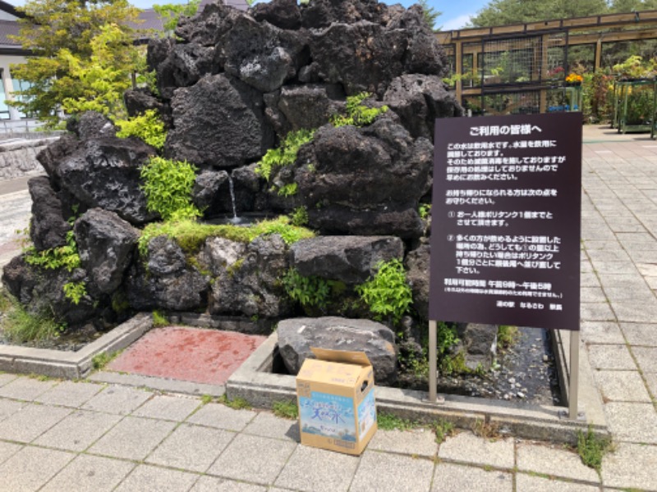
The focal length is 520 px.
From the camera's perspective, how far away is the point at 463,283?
3.95 meters

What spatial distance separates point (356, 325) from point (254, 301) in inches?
60.2

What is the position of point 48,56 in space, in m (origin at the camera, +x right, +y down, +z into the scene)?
(-11.36, -7.70, 21.17)

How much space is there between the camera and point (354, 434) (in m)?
3.75

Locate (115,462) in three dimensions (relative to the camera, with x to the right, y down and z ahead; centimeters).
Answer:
(-158, 161, 388)

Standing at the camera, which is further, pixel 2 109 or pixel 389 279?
pixel 2 109

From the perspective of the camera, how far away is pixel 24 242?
6.91 m

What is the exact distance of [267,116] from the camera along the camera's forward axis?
7.20 m

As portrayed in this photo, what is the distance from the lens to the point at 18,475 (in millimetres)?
3816

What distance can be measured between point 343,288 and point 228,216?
112 inches

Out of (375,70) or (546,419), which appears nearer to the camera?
(546,419)

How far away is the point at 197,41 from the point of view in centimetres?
775

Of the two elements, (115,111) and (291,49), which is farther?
(115,111)

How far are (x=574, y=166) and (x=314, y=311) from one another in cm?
297

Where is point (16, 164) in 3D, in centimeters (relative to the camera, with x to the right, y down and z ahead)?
(-1183, -309, 1978)

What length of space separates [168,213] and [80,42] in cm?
1707

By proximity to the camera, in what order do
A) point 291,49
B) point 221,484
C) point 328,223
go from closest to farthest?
point 221,484 → point 328,223 → point 291,49

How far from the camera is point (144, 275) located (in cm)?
647

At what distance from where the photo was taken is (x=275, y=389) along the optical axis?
444 cm

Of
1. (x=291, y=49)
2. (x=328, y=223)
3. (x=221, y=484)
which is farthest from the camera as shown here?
(x=291, y=49)

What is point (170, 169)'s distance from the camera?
698cm

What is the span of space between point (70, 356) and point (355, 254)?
10.1 ft

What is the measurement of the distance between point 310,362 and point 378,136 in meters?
2.60
